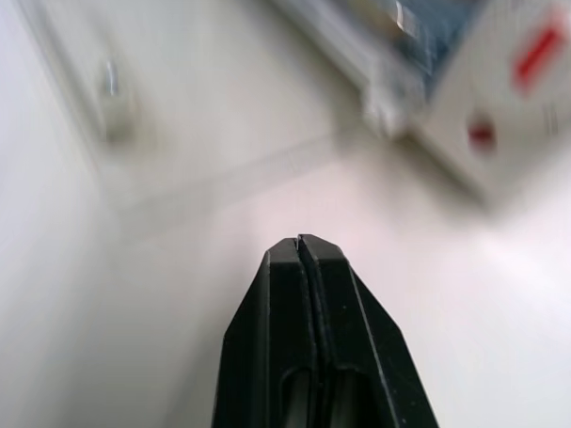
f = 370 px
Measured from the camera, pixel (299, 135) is 19.9 centimeters away.
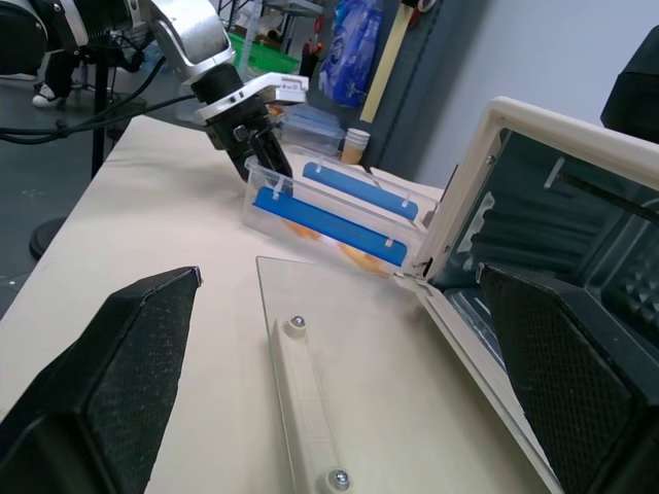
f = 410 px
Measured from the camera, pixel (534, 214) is 34.7 centimeters away.
